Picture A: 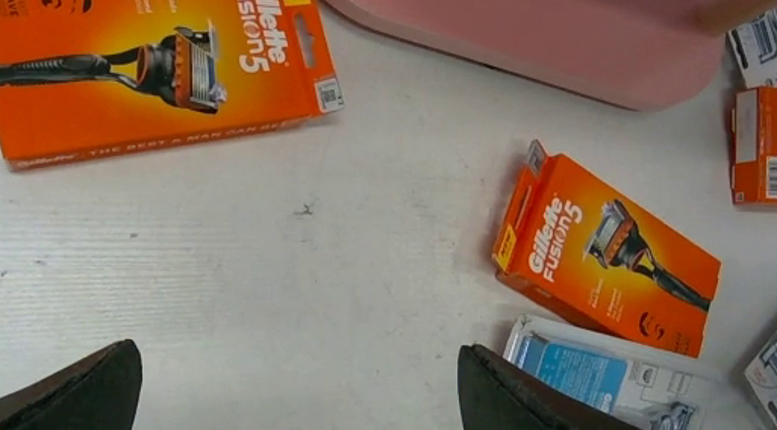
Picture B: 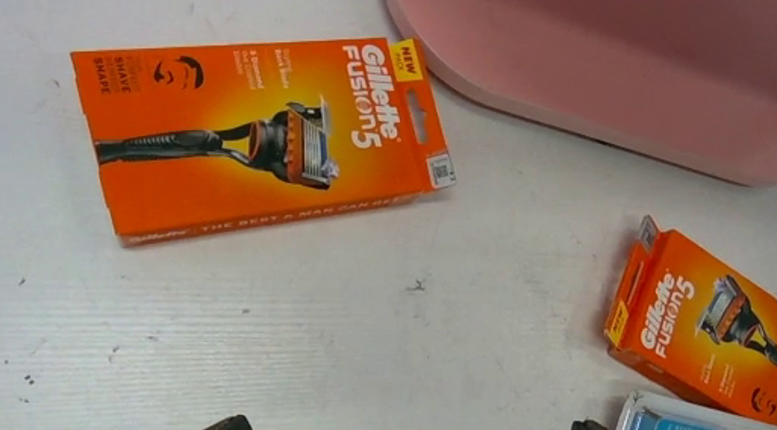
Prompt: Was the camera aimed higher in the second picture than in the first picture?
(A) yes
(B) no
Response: A

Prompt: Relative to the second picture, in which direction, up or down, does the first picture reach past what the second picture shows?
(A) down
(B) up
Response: A

